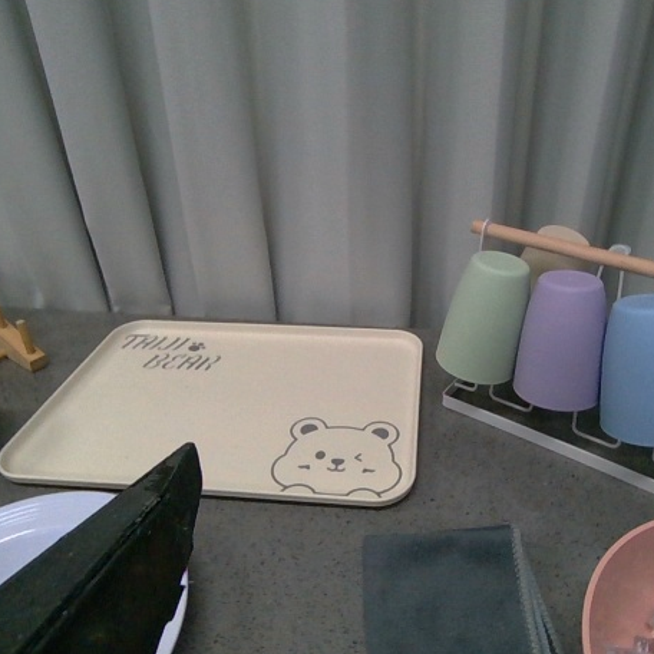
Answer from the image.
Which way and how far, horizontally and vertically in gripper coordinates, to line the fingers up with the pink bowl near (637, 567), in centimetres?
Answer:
The sideways and vertical offset from the gripper's axis to the pink bowl near (637, 567) is 14.7 centimetres to the right and 22.3 centimetres down.
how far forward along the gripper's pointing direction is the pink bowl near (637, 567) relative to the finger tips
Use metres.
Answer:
Counting only the direction the gripper points, the pink bowl near (637, 567) is ahead of the jaw tips by 0.147 metres.
